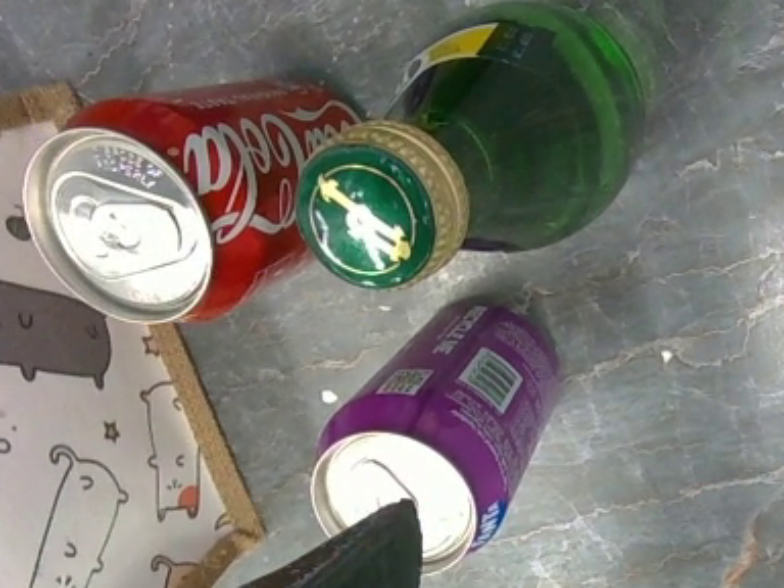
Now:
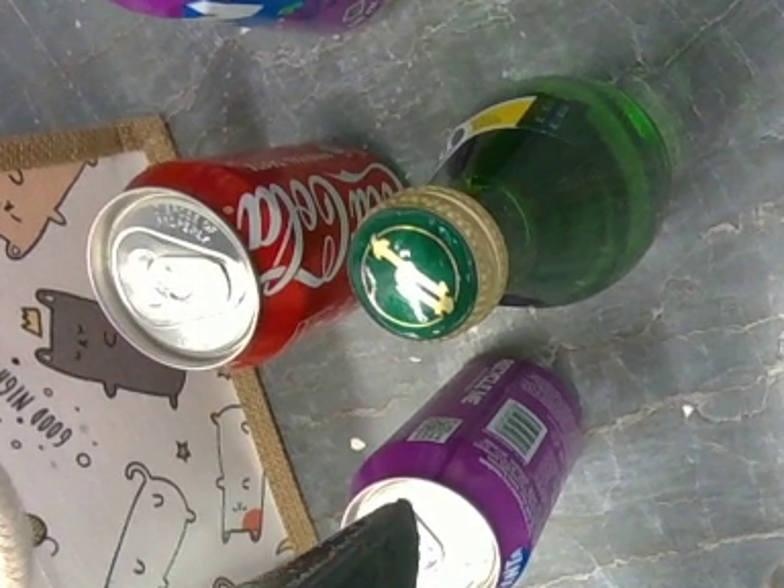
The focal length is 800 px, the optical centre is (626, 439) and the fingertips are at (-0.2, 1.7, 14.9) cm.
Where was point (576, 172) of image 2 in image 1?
[543, 105]
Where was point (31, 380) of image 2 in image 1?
out of view
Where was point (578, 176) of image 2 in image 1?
[545, 110]
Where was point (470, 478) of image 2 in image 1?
[443, 431]
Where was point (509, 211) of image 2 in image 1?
[469, 148]
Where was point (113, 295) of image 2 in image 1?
[56, 246]
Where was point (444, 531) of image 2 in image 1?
[417, 487]
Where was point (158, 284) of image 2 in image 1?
[103, 233]
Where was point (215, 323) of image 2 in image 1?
[167, 274]
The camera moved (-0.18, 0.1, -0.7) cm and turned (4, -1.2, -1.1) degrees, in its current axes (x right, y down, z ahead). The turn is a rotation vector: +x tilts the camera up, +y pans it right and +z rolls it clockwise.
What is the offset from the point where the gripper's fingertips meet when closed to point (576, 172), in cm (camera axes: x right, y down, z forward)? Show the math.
Same point in image 1: (543, 105)
Lens distortion: small
Corrected for the turn = (543, 105) rotated by (-4, 1.2, 1.1) degrees = (568, 168)
Shift in x = 568 - 576 = -8 px, too small to triangulate
Depth by eye ≈ 19.7 cm
Right of the camera = (x - centre x) · depth / focal length = (576 - 626) · 19.7 / 800 = -1.2 cm
Down from the camera = (y - centre y) · depth / focal length = (172 - 439) · 19.7 / 800 = -6.6 cm
Offset = (right, down, depth) - fingertips = (-1.2, -6.6, 19.7) - (-0.2, 1.7, 14.9) = (-1.0, -8.3, 4.8) cm
Between the fingers? no
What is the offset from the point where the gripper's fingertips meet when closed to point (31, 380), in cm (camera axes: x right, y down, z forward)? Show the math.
Same point in image 1: out of view, so can't triangulate
Depth by eye ≈ 27.1 cm
Right of the camera ≈ -20.4 cm
Down from the camera ≈ -2.0 cm
Offset = (right, down, depth) - fingertips = (-20.4, -2.0, 27.1) - (-0.2, 1.7, 14.9) = (-20.2, -3.7, 12.2) cm
Between the fingers? no
